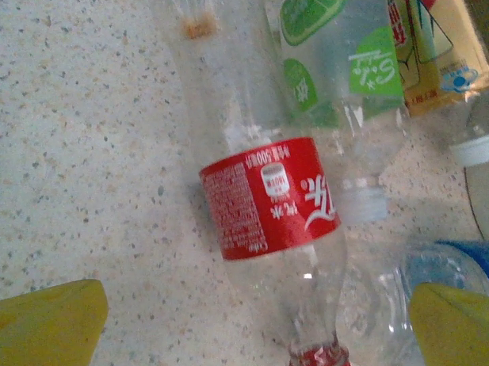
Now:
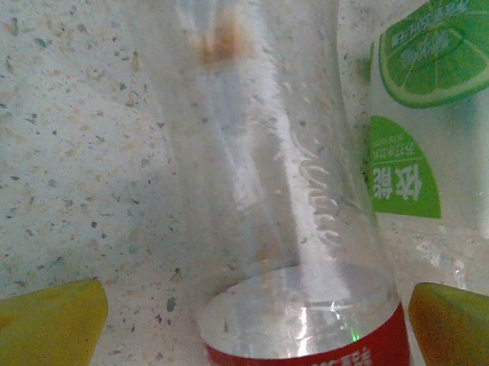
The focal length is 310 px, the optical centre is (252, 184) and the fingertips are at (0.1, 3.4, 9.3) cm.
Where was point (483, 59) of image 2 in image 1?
[324, 7]
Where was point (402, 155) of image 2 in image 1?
[297, 76]
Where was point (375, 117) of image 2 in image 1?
[285, 61]
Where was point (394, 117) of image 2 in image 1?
[291, 55]
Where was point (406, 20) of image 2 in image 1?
out of view
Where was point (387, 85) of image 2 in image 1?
[286, 38]
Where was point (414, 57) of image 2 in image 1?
[294, 16]
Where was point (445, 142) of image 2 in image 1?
[313, 56]
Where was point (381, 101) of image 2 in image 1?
[286, 48]
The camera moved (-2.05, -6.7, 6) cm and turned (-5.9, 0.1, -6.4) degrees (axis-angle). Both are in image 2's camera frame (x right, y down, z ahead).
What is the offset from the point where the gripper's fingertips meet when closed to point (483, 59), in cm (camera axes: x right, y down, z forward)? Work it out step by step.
Same point in image 1: (324, 7)
Lens distortion: small
Without the rotation = (324, 7) rotated by (5.9, -0.1, 6.4) degrees = (351, -28)
Disparity in x = 351 - 483 = -132 px
Pixels from centre = 351 - 252 = 99 px
Depth = (focal length * move right - pixels from centre * move ahead) / disparity = (310 * (-2.05) - 99 * 6) / (-132) = (-635.5 - 594) / (-132) = -1229.5 / (-132) = 9.3 cm
Right of the camera = (x - centre x) * depth / focal length = (483 - 252) * 9.3 / 310 = 6.9 cm
Down from the camera = (y - centre y) * depth / focal length = (59 - 184) * 9.3 / 310 = -3.8 cm
From the fingertips = (right, down, depth) - fingertips = (6.9, -3.8, 9.3) - (0.1, 3.4, 9.3) = (6.8, -7.2, 0.0) cm
Is that point where the fingertips would close? no
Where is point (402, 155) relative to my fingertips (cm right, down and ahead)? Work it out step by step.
Same point in image 1: (297, 76)
Lens distortion: small
Without the rotation = (297, 76) rotated by (5.9, -0.1, 6.4) degrees = (312, 45)
Disparity in y = 45 - 155 = -110 px
Pixels from centre = 45 - 184 = -139 px
Depth = (focal length * move down - pixels from centre * move ahead) / disparity = (310 * (-6.7) - (-139) * 6) / (-110) = (-2077 - (-834)) / (-110) = -1243 / (-110) = 11.3 cm
Right of the camera = (x - centre x) * depth / focal length = (402 - 252) * 11.3 / 310 = 5.5 cm
Down from the camera = (y - centre y) * depth / focal length = (155 - 184) * 11.3 / 310 = -1.1 cm
From the fingertips = (right, down, depth) - fingertips = (5.5, -1.1, 11.3) - (0.1, 3.4, 9.3) = (5.4, -4.5, 2.0) cm
Is that point where the fingertips would close? no
